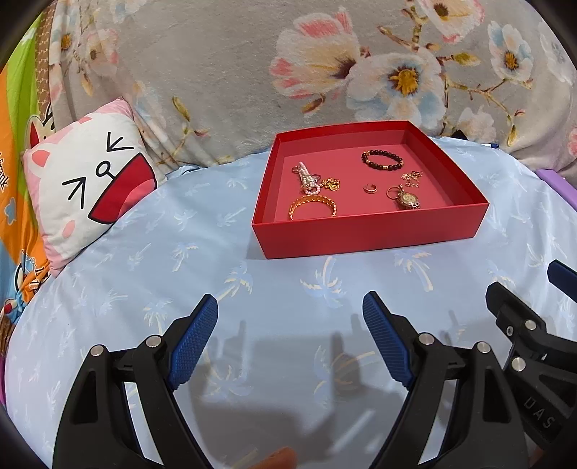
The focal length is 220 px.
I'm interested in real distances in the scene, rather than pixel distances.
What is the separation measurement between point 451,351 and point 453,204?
0.239 metres

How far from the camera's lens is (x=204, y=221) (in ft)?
0.988

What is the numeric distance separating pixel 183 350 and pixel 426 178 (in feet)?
1.103

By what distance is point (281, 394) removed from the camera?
117mm

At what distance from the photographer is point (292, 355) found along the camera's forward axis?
0.140 m

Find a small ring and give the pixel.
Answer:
[370, 188]

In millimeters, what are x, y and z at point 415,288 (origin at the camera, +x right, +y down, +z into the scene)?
(108, 46, 163)

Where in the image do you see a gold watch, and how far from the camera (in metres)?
(406,199), 0.230 metres

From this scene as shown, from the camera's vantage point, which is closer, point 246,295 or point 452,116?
point 246,295

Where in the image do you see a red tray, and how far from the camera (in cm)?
(368, 231), 18.8 cm

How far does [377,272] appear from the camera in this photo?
7.31 inches

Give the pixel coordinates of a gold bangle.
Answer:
[312,206]

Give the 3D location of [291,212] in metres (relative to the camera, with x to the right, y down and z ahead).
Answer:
(0.003, -0.027, 0.270)

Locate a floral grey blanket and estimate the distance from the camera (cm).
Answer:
[325, 72], 33.5 cm

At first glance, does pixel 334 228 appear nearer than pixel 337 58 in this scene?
Yes

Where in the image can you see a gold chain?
(411, 178)

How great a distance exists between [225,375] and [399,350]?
12.3cm

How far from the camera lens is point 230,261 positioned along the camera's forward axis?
0.759 feet

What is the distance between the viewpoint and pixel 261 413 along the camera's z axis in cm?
10.7

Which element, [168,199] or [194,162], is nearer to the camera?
[168,199]

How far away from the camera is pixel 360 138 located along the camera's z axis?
353 millimetres

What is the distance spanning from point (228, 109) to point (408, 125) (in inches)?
14.09

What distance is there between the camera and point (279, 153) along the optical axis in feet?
1.153
